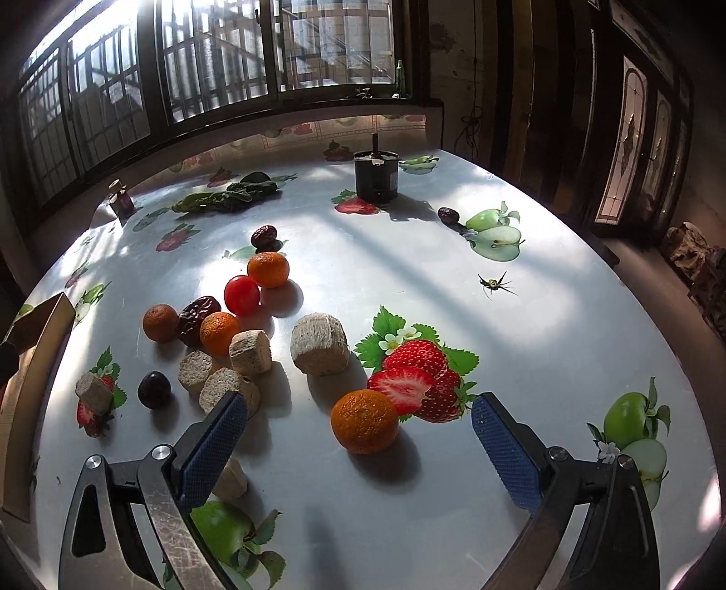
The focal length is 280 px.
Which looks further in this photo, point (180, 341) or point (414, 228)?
point (414, 228)

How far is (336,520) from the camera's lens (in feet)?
0.35

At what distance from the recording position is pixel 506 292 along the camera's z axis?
209mm

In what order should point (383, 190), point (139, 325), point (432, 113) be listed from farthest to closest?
1. point (432, 113)
2. point (383, 190)
3. point (139, 325)

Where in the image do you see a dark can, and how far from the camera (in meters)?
(377, 177), 0.319 meters

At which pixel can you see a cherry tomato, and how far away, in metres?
(242,295), 0.193 metres

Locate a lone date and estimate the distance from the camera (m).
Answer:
(448, 214), 0.285 m

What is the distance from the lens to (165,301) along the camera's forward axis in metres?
0.23

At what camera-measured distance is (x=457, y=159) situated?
39.9 centimetres

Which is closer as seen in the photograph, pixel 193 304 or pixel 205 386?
pixel 205 386

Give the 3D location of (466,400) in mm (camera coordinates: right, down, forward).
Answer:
(63, 51, 148)

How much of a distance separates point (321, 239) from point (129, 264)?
285mm

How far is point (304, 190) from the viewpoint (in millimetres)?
387

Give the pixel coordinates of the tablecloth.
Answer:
(454,295)

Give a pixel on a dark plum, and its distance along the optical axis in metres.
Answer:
[154, 389], 0.143 metres

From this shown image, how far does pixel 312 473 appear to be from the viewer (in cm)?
12.6

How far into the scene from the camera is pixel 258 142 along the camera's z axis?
1.647ft

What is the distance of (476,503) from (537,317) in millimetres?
146

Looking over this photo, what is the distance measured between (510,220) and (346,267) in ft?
0.62

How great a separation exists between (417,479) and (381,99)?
4.259 feet

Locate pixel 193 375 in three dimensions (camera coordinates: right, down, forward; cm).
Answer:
(-10.5, 4.0, 15.2)

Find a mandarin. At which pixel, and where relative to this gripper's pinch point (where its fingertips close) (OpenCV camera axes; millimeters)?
(364, 421), offset (2, 13, -9)

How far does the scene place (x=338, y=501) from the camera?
115 mm
